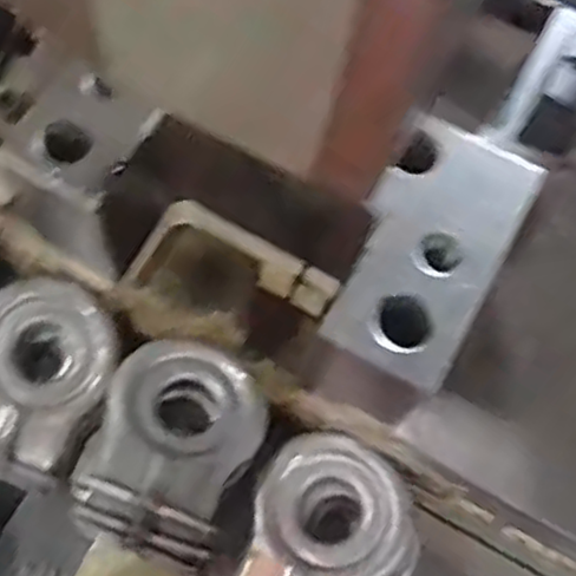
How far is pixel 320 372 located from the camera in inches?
21.59

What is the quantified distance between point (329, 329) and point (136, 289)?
0.760 ft

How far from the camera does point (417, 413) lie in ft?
1.586

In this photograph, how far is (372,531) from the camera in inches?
19.47

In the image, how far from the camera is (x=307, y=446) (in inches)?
20.28

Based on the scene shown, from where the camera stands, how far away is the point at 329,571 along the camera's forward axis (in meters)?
0.488

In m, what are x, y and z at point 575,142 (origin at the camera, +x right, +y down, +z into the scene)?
(0.177, -0.091, 0.521)

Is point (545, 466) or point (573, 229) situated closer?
point (545, 466)

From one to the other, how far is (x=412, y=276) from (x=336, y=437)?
16.8 cm

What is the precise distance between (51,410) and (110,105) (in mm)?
209

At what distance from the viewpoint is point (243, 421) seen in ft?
1.646

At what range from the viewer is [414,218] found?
0.393 m

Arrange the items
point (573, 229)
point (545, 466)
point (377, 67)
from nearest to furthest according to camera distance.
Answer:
point (377, 67) < point (545, 466) < point (573, 229)

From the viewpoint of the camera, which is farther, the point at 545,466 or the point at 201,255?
the point at 201,255

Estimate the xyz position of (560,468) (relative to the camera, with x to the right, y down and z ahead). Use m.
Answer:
(0.152, 0.101, 0.474)

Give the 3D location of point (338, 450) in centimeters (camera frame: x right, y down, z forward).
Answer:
(3.0, 10.1, 50.9)

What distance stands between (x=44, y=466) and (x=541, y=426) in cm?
30.0

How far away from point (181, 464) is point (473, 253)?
20.8 centimetres

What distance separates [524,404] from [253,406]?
6.33 inches

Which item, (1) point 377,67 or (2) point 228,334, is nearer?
(1) point 377,67

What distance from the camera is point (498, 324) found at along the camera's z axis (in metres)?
0.502

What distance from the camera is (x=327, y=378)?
0.543m

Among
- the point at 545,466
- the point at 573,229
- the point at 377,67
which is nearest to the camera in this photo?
the point at 377,67
